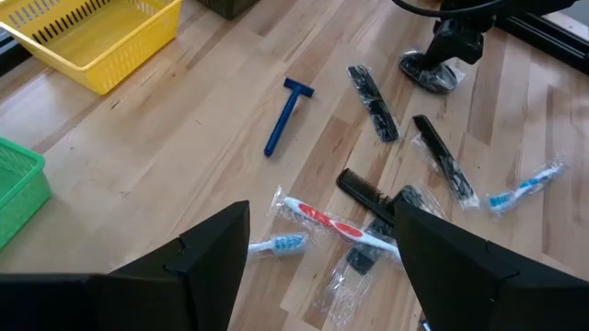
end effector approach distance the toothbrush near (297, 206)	184mm
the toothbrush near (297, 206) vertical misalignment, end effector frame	down: 88mm
